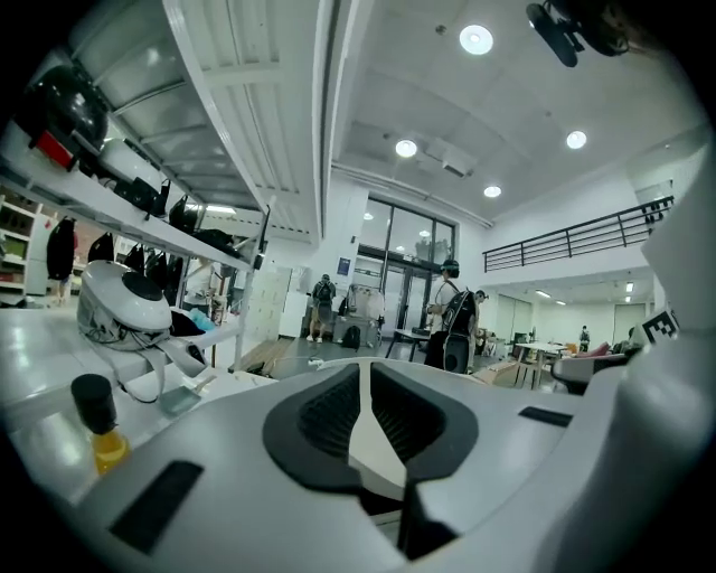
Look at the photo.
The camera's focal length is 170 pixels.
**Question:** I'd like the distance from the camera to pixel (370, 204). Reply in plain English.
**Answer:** Looking through the camera, pixel (370, 204) is about 494.8 cm away.

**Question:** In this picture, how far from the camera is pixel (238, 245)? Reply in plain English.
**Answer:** The camera sees pixel (238, 245) at a depth of 105.0 cm.

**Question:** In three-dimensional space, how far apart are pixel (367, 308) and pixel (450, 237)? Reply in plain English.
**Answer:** The distance from pixel (367, 308) to pixel (450, 237) is 398.3 cm.

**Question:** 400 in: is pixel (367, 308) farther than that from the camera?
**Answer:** No.

